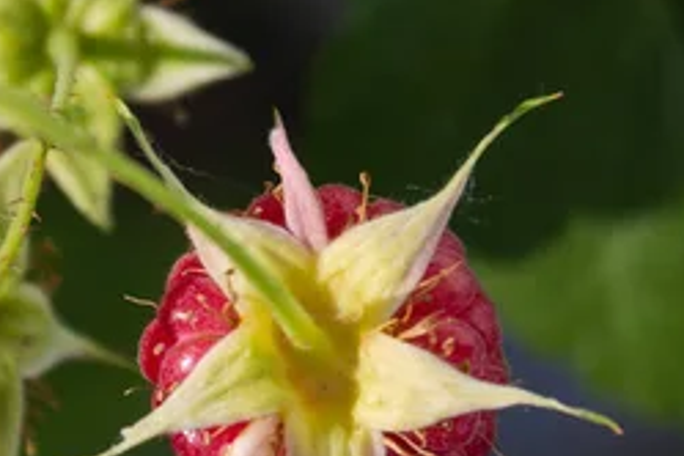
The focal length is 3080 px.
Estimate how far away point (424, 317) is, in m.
0.135
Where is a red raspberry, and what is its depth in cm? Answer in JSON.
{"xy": [410, 451], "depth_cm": 13.6}
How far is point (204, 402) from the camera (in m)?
0.130
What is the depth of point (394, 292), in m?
0.131
